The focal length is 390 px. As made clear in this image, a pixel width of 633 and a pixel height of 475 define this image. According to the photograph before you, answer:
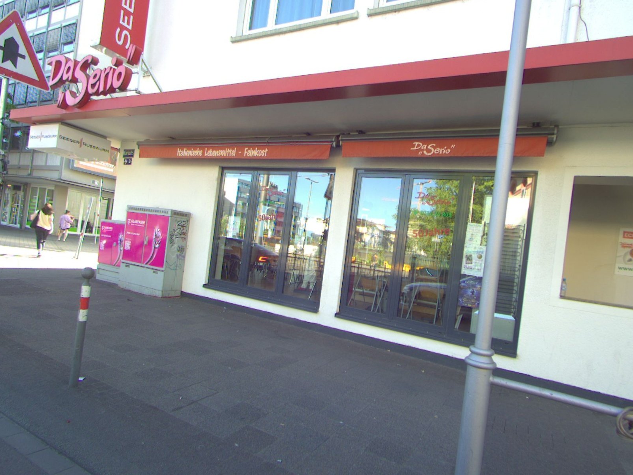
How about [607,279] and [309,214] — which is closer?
[607,279]

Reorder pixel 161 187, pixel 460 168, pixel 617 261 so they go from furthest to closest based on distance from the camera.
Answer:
pixel 161 187 → pixel 617 261 → pixel 460 168

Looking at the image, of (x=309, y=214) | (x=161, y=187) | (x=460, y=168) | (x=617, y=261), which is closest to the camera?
(x=460, y=168)

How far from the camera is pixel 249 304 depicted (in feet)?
23.9

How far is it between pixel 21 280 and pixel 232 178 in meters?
4.77

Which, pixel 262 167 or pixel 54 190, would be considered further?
pixel 54 190

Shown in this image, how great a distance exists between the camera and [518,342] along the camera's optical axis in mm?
5152

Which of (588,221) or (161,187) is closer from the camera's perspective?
(588,221)

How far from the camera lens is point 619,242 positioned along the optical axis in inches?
248

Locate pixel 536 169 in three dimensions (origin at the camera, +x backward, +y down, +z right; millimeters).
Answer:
(-5172, -862, 2906)

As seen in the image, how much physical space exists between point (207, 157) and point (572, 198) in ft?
19.7

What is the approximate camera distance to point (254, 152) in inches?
276

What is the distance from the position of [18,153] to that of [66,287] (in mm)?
26175

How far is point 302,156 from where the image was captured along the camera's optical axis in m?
6.52

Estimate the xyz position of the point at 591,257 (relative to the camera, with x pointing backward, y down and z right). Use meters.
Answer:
(-6.46, 0.31, 4.56)

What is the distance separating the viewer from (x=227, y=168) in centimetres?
796

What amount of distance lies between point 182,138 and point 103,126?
1.72m

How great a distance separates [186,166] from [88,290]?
3097mm

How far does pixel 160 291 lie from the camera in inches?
305

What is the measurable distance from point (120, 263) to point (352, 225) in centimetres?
548

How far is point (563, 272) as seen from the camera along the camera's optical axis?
4913mm

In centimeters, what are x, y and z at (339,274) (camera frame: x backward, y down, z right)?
(-645, 60, 38)

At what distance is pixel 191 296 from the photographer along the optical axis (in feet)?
26.4
